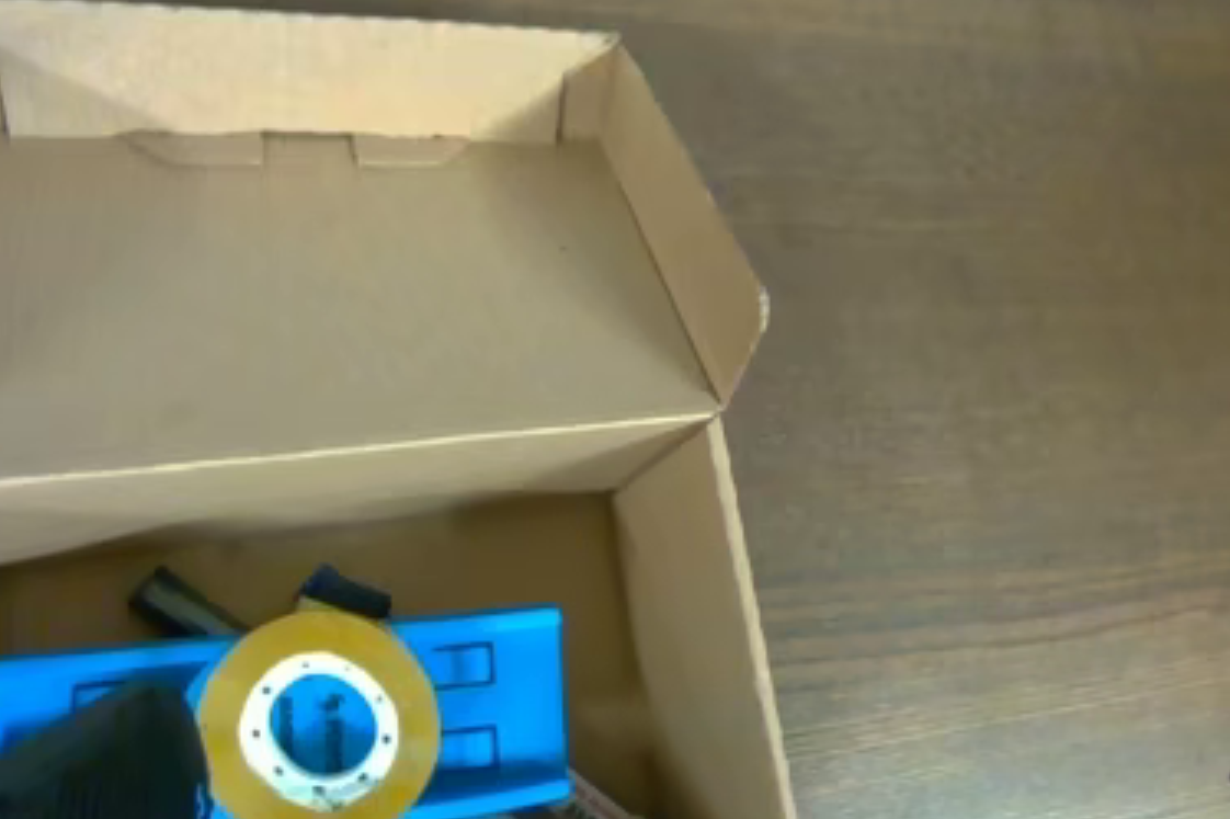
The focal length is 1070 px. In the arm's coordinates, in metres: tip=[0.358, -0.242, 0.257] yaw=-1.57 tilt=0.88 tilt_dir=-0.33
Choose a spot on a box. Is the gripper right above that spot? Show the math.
Box: pixel (277, 300)
Where the gripper would land: (444, 748)
Offset right in the picture ≈ -0.055 m
Offset up in the picture ≈ 0.110 m
Picture right, in the arm's axes = (cos(yaw), sin(yaw)) = (cos(-1.57), sin(-1.57)) = (0.001, -1.000)
Picture up, in the arm's axes = (-sin(yaw), cos(yaw)) = (1.000, 0.001)
Move = offset right * picture right + offset up * picture up = -0.055 * (0.001, -1.000) + 0.110 * (1.000, 0.001) = (0.110, 0.055) m
Goal = tip + move = (0.358, -0.242) + (0.110, 0.055) = (0.468, -0.187) m
Distance to move = sqrt(0.110^2 + 0.055^2) = 0.123 m
Lined up (within 0.02 m)? 0.123 >= 0.02, so no
